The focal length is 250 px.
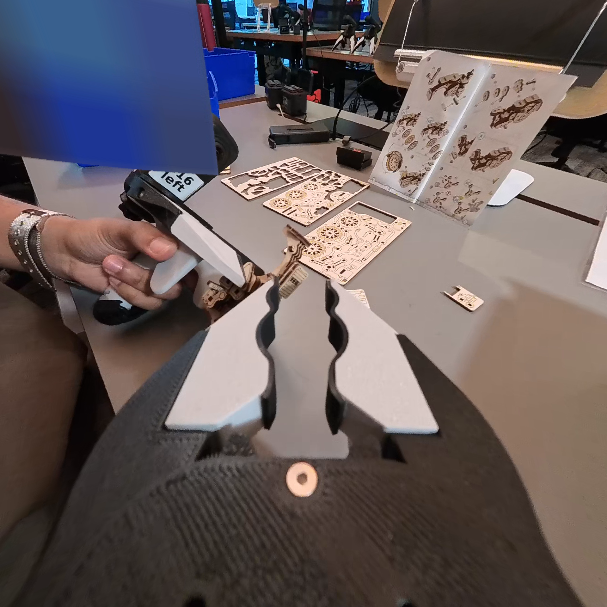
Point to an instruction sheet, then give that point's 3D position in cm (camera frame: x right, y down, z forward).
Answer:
[460, 137], at (20.6, -21.7, 33.4)

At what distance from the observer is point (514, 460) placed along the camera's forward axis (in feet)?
0.553

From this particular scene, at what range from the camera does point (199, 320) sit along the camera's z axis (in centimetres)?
24.5

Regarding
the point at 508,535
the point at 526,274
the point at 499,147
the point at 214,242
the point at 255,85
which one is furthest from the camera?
the point at 255,85

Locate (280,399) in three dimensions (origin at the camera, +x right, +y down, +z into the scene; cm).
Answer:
(-1.8, 7.3, 19.6)

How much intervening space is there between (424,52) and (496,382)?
435mm

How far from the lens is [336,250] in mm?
312

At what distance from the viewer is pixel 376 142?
56.7 cm

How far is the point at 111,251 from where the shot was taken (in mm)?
201

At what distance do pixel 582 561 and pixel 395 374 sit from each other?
7.12 inches

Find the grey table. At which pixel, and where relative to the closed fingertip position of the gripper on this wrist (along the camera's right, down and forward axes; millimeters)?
(460, 345), offset (140, 52, 75)

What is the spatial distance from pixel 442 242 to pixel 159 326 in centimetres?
34.0

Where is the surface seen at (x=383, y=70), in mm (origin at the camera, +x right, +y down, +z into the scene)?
(126, -369, 404)

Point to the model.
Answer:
(253, 282)

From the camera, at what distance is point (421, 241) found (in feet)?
1.079

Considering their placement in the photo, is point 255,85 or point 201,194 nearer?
point 201,194

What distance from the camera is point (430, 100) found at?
33.6cm

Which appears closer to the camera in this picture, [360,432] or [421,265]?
[360,432]

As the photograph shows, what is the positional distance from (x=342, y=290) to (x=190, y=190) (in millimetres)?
220

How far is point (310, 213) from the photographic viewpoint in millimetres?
368
